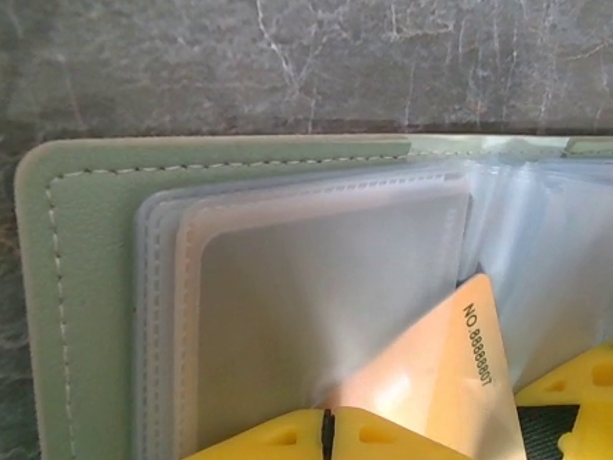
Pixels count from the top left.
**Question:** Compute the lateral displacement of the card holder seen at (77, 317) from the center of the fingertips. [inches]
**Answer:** left: 1.3in

